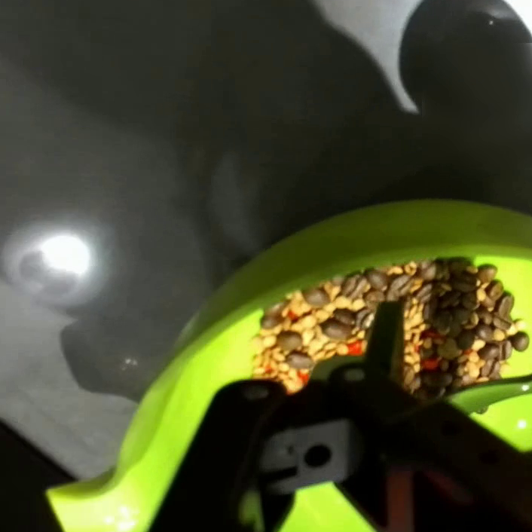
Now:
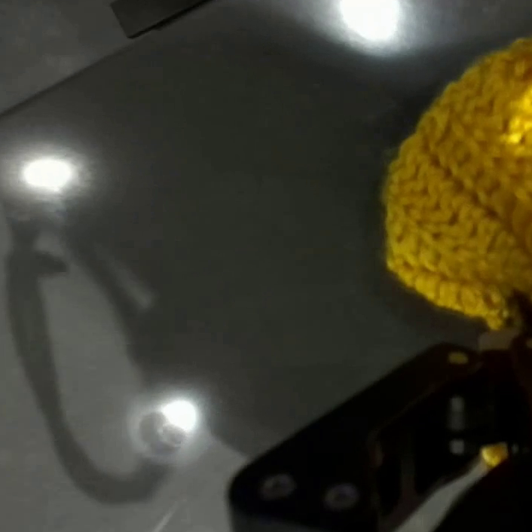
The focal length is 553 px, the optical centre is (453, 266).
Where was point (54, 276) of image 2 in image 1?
out of view
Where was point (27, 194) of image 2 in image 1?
out of view
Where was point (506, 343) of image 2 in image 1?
on the gripper
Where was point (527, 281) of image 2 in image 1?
moved
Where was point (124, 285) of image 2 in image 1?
out of view
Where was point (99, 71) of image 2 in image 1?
out of view
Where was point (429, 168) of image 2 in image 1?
out of view
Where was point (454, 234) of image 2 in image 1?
out of view
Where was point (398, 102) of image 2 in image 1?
out of view
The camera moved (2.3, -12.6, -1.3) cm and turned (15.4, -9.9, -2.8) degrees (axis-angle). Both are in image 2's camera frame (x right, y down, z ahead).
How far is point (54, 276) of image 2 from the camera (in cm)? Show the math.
In image 1: out of view, so can't triangulate
Depth by eye ~ 20.0 cm
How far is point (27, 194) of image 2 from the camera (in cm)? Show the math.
In image 1: out of view, so can't triangulate
Depth by eye ~ 19.3 cm
